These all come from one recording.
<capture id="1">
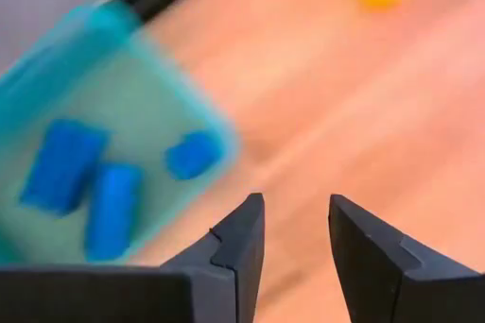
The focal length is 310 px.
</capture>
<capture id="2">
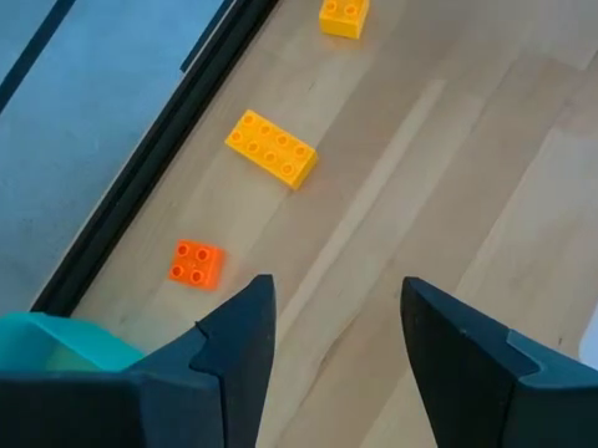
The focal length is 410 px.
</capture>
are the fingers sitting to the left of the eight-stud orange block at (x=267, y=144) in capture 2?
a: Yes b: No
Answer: b
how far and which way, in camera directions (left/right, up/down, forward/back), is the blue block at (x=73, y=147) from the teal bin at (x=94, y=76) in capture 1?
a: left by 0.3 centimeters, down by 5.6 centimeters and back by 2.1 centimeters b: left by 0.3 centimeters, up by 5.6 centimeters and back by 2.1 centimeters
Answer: a
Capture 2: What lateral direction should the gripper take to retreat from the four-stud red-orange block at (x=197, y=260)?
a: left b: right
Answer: b
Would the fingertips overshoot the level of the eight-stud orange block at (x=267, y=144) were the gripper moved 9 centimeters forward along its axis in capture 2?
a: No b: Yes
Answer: a
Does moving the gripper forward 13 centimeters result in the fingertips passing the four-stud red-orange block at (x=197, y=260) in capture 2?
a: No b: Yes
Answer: a
